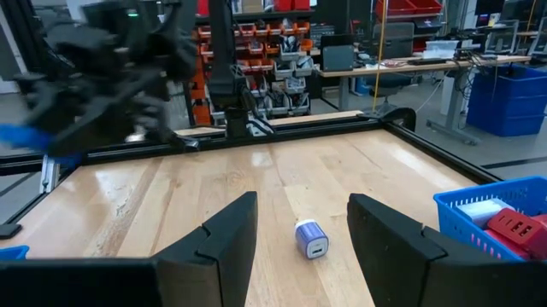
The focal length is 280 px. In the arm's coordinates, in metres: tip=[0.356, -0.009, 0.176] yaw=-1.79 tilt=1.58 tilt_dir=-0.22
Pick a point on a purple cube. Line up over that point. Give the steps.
Purple cube: at (311, 239)
Going straight down, the gripper lands: below the image
Gap right in the image ~ 0.017 m
Gap up in the image ~ 0.162 m
Image right, in the arm's axes = (cos(yaw), sin(yaw)) = (cos(-1.79), sin(-1.79)) = (-0.217, -0.976)
Image up, in the arm's axes = (-sin(yaw), cos(yaw)) = (0.976, -0.217)
Move = gap right * image right + gap up * image up = 0.017 * (-0.217, -0.976) + 0.162 * (0.976, -0.217) = (0.154, -0.052) m
Target = tip + move = (0.356, -0.009) + (0.154, -0.052) = (0.510, -0.061) m
Distance to move = sqrt(0.154**2 + (-0.052)**2) = 0.163 m
Lined up before moving (within 0.02 m)? 0.163 >= 0.02, so no
